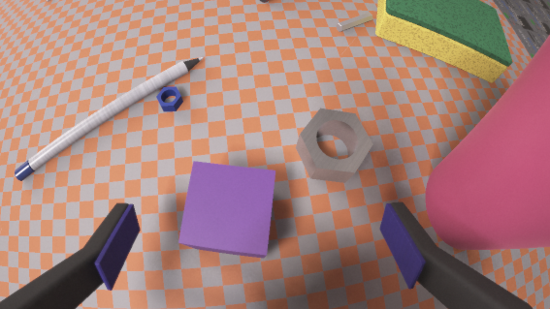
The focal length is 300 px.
Given the cube at (228,209) and the pen at (104,116), the farther one from the lens is the pen.
The difference in camera distance, the nut at (339,130) minus the cup at (516,162), is 8 cm.
Of the sponge at (442,24) and the spot at pixel (28,155), the one nearer the lens is the spot at pixel (28,155).
The spot at pixel (129,36) has a depth from the camera of 18 cm.
